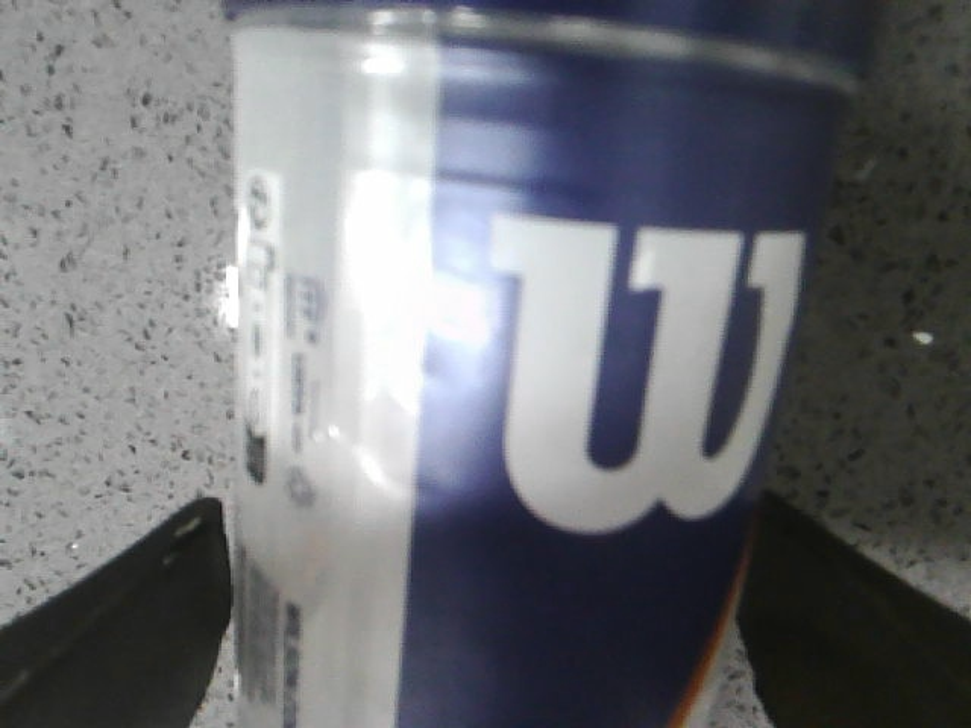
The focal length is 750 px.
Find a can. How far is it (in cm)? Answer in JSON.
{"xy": [527, 219], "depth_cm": 6.7}
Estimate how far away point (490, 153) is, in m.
0.066
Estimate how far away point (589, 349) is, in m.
0.070
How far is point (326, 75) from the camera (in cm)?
6.9
